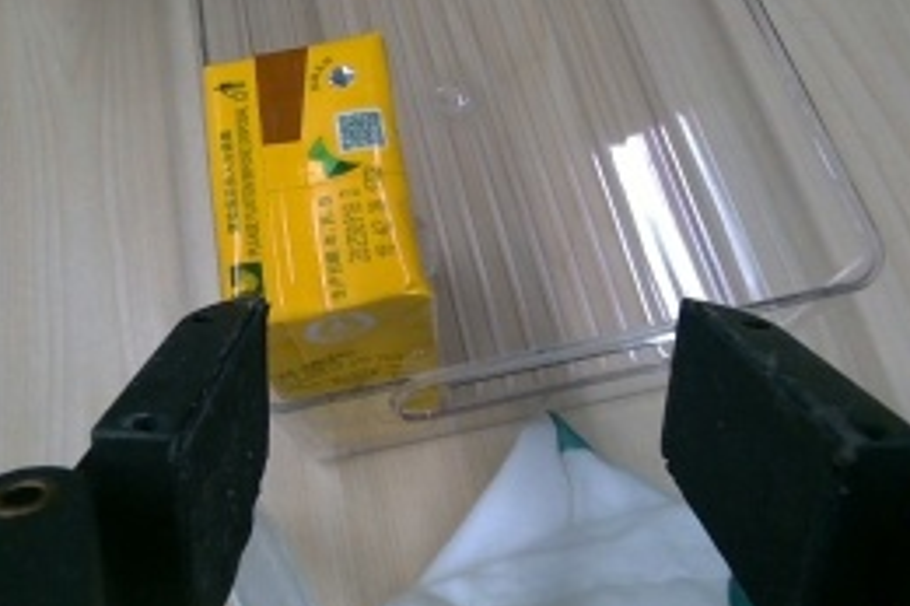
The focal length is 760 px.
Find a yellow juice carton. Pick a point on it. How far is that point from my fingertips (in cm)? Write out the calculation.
Where the fingertips would meet: at (454, 352), depth ≈ 11.2 cm
Yellow juice carton: at (316, 232), depth ≈ 14.8 cm
Forward = object depth - fingertip depth = 14.8 - 11.2 = 3.6 cm
Right of the fingertips ≈ -2.4 cm
Down from the fingertips ≈ -2.1 cm
Straight-line distance = √(forward² + right² + down²) = √(3.6² + (-2.4)² + (-2.1)²) = 4.8 cm
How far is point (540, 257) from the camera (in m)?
0.263
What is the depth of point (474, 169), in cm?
27.9
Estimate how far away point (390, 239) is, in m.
0.147
